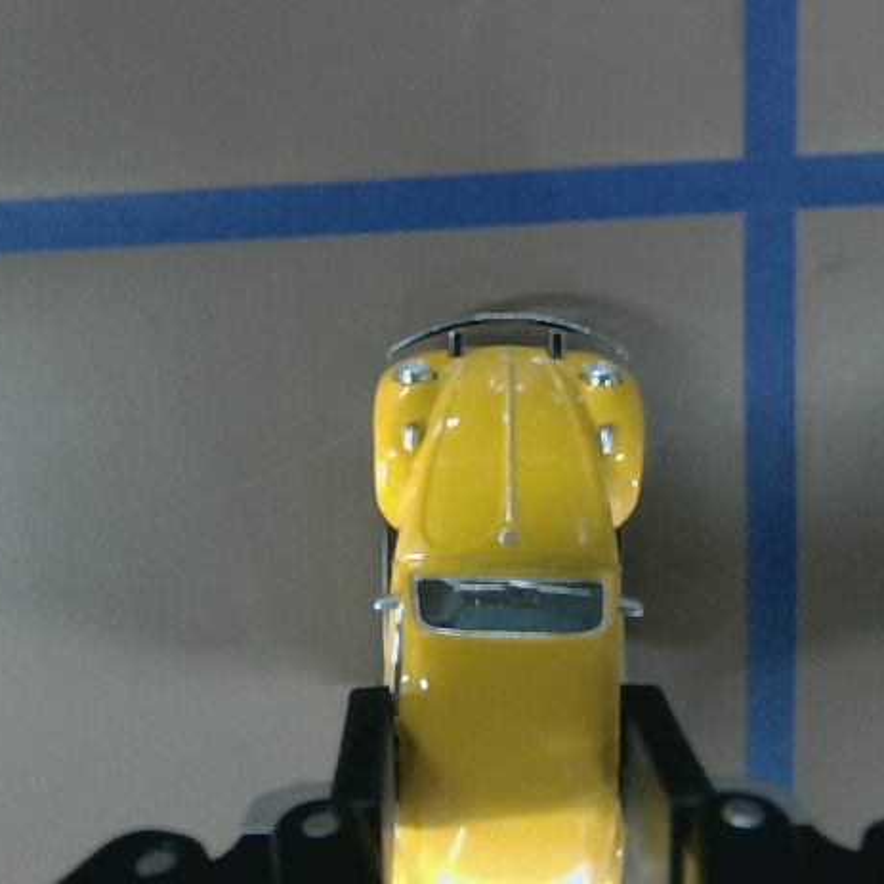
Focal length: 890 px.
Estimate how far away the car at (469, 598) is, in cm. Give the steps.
True size ≈ 3.9 cm
Edges: (380, 598), (621, 598)
Size in the image = 621 − 380 = 241 px
Depth = focal length × true size / size in the image = 890 × 3.9 / 241 = 14.4 cm
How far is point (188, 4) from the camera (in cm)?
16.7
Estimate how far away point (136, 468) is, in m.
0.180
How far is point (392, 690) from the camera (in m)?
0.146
